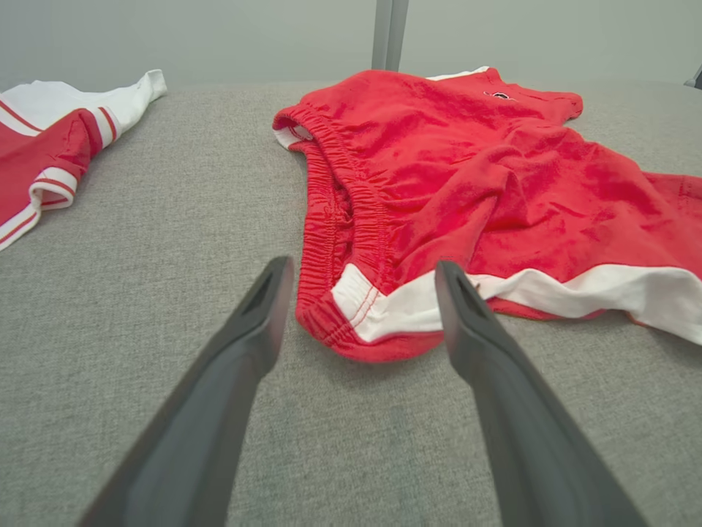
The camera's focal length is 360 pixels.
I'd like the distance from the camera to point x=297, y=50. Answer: 23.7 in.
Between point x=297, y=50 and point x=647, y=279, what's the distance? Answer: 24.5 in.
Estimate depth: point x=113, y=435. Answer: 5.2 in.
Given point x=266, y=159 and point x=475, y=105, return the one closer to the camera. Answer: Point x=266, y=159.
